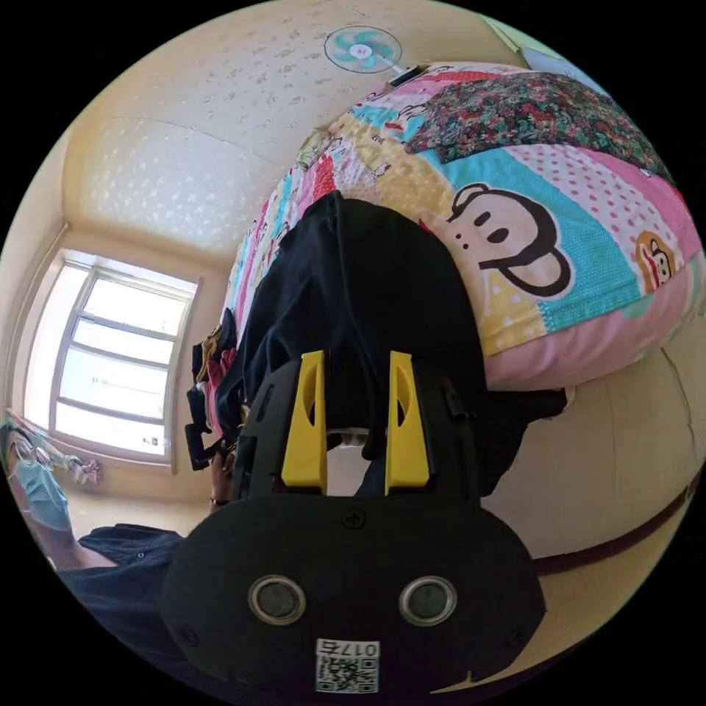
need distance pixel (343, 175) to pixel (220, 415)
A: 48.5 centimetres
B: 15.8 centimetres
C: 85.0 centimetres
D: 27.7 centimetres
C
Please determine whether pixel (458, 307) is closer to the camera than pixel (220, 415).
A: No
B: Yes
B
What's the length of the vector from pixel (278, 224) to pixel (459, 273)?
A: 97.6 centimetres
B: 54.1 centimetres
A
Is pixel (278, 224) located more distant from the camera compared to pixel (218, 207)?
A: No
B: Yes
A
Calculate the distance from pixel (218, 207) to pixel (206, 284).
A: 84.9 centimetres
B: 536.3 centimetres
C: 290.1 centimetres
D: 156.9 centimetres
A
